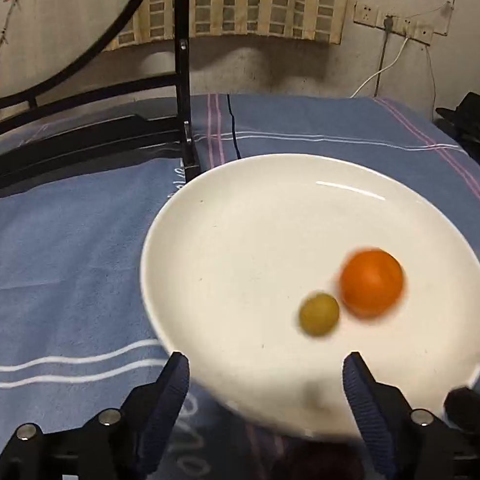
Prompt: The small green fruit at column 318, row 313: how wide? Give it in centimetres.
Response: About 2.5 centimetres.

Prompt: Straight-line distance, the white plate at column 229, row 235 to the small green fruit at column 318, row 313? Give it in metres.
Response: Around 0.103 metres, point to point.

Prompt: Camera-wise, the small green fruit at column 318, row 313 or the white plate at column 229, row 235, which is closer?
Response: The small green fruit, by the look of it.

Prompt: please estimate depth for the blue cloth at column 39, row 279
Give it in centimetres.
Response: It's roughly 20.0 centimetres from the lens.

